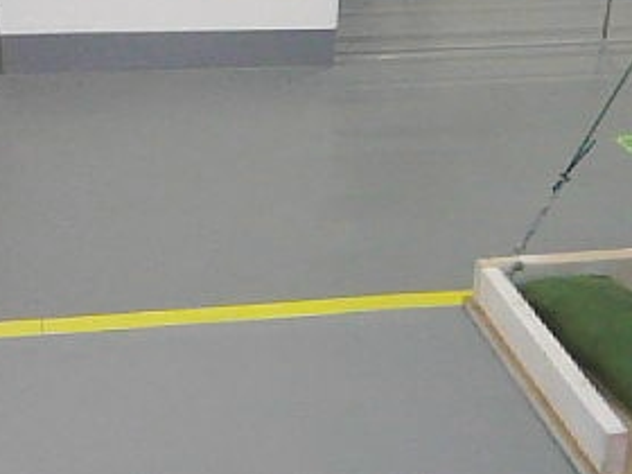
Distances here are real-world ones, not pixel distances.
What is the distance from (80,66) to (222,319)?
1.45 meters

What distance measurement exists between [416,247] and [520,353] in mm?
450

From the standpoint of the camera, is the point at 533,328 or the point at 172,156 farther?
the point at 172,156

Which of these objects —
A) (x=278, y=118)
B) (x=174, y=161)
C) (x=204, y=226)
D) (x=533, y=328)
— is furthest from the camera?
(x=278, y=118)

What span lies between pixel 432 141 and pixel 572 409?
1.21 meters

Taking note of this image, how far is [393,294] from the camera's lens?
2.00 meters

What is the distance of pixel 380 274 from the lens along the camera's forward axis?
2076 millimetres

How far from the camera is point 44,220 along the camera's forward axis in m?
2.25

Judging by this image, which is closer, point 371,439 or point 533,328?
point 371,439

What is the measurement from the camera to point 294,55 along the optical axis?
3224 mm

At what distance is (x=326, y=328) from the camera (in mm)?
1893

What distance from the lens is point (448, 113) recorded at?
2.89 metres

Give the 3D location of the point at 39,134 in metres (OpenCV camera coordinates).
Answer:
(-0.664, -0.246, 2.674)

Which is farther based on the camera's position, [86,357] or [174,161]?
[174,161]

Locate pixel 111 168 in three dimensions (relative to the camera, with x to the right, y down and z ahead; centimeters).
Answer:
(-45.8, -15.3, 249.5)

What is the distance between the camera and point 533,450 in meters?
1.60

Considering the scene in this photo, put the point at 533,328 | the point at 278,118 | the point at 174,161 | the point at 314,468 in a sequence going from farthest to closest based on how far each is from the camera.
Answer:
the point at 278,118
the point at 174,161
the point at 533,328
the point at 314,468

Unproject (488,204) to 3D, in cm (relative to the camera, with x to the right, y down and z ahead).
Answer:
(36.5, -6.8, 238.6)

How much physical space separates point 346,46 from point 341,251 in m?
1.37

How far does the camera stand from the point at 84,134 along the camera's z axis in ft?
8.80

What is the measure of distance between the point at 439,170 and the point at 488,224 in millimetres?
286

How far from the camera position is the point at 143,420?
163.1 centimetres

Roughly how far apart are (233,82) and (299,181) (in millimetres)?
712
